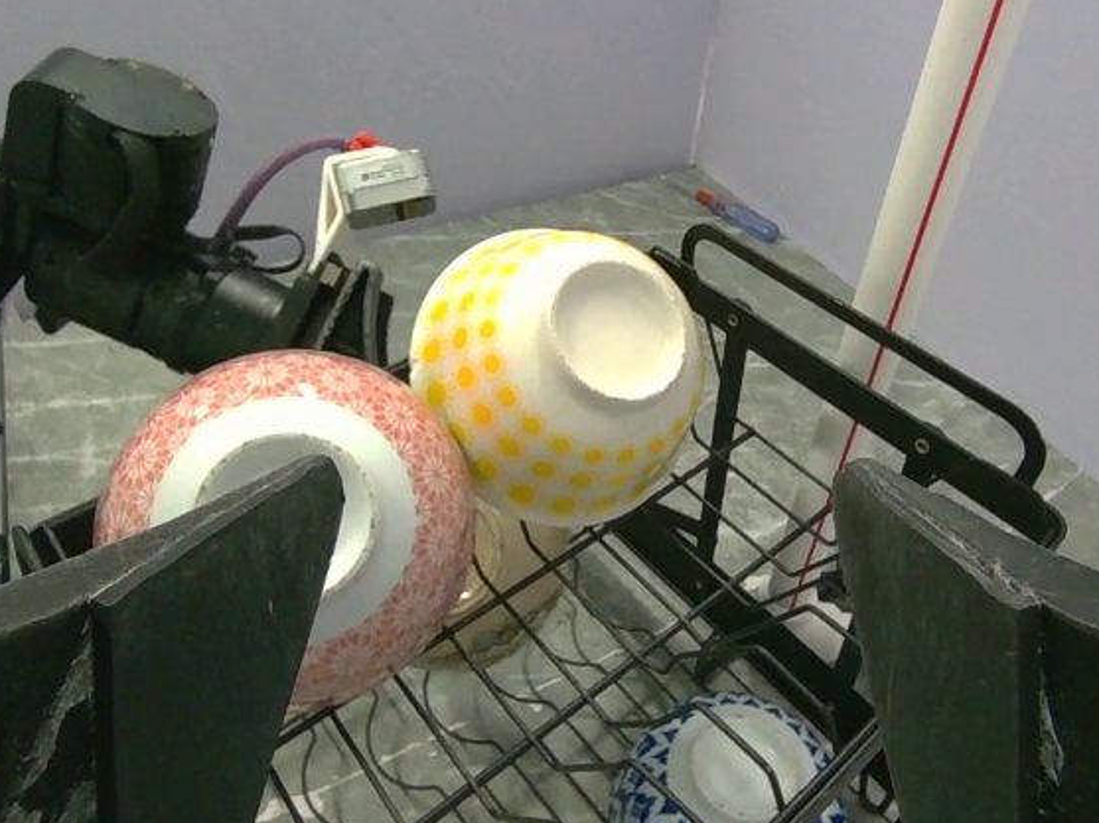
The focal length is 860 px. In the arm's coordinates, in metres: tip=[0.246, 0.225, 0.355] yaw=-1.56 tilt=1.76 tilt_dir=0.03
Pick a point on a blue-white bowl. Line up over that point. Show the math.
Blue-white bowl: at (687, 752)
Spot straight below the gripper: below the picture
Gap right in the picture: about 0.052 m
Gap up in the picture: about 0.088 m
Picture right, in the arm's axes = (cos(yaw), sin(yaw)) = (cos(-1.56), sin(-1.56)) = (0.011, -1.000)
Picture up, in the arm's axes = (-sin(yaw), cos(yaw)) = (1.000, 0.011)
Move = gap right * picture right + gap up * picture up = 0.052 * (0.011, -1.000) + 0.088 * (1.000, 0.011) = (0.089, -0.051) m
Target = tip + move = (0.246, 0.225) + (0.089, -0.051) = (0.335, 0.174) m
Distance to move = sqrt(0.089^2 + (-0.051)^2) = 0.103 m
Lined up already (within 0.02 m)? 0.103 >= 0.02, so no
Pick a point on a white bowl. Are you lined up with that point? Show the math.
White bowl: at (553, 332)
Spot straight below the gripper: below the picture
Gap right in the picture: about -0.015 m
Gap up in the picture: about 0.125 m
Picture right, in the arm's axes = (cos(yaw), sin(yaw)) = (cos(-1.56), sin(-1.56)) = (0.011, -1.000)
Picture up, in the arm's axes = (-sin(yaw), cos(yaw)) = (1.000, 0.011)
Move = gap right * picture right + gap up * picture up = -0.015 * (0.011, -1.000) + 0.125 * (1.000, 0.011) = (0.125, 0.016) m
Target = tip + move = (0.246, 0.225) + (0.125, 0.016) = (0.371, 0.241) m
Distance to move = sqrt(0.125^2 + 0.016^2) = 0.126 m
Lined up (within 0.02 m)? 0.126 >= 0.02, so no
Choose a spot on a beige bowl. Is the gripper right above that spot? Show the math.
Beige bowl: at (519, 545)
Spot straight below the gripper: below the picture
Gap right in the picture: about -0.035 m
Gap up in the picture: about 0.192 m
Picture right, in the arm's axes = (cos(yaw), sin(yaw)) = (cos(-1.56), sin(-1.56)) = (0.011, -1.000)
Picture up, in the arm's axes = (-sin(yaw), cos(yaw)) = (1.000, 0.011)
Move = gap right * picture right + gap up * picture up = -0.035 * (0.011, -1.000) + 0.192 * (1.000, 0.011) = (0.192, 0.037) m
Target = tip + move = (0.246, 0.225) + (0.192, 0.037) = (0.438, 0.262) m
Distance to move = sqrt(0.192^2 + 0.037^2) = 0.196 m
Lined up (within 0.02 m)? 0.196 >= 0.02, so no
